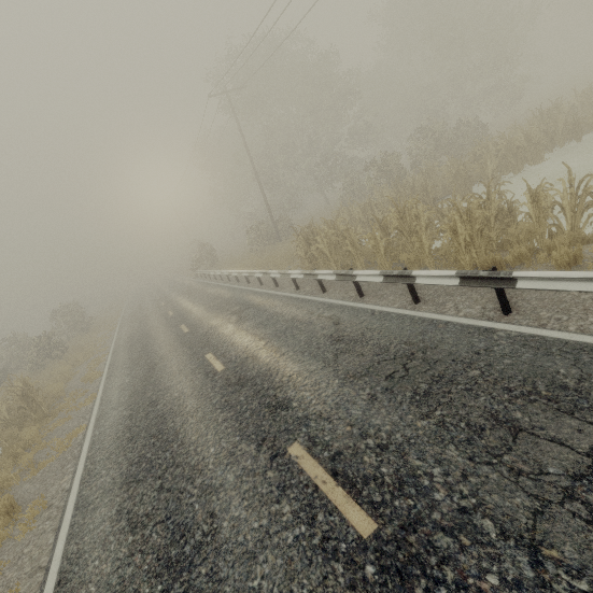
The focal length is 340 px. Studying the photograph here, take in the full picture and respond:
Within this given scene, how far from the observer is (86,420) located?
10.5 meters

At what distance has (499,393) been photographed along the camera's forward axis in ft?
14.2

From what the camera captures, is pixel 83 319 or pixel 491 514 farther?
pixel 83 319

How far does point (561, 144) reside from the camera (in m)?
16.0

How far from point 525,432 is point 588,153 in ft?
53.0

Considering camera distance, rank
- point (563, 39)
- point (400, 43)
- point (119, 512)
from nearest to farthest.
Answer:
point (119, 512), point (400, 43), point (563, 39)

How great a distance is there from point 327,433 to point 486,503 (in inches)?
82.5

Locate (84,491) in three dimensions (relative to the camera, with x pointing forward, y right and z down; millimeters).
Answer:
(6539, -4046, 3689)

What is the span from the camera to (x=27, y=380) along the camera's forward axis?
12.6 meters

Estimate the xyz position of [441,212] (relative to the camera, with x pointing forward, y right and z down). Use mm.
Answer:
(11518, 4763, -2797)

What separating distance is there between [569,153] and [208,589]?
19697mm

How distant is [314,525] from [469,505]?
153 cm

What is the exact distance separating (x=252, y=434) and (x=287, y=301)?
648 centimetres

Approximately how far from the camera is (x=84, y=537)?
17.4 feet

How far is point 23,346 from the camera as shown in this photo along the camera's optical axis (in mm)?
27792

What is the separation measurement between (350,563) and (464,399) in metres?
2.29

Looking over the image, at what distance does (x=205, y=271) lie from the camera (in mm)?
26548

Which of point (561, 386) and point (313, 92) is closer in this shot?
point (561, 386)

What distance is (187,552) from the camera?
415 centimetres

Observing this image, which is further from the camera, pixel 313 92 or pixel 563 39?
pixel 563 39

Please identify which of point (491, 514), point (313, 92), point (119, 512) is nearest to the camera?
point (491, 514)
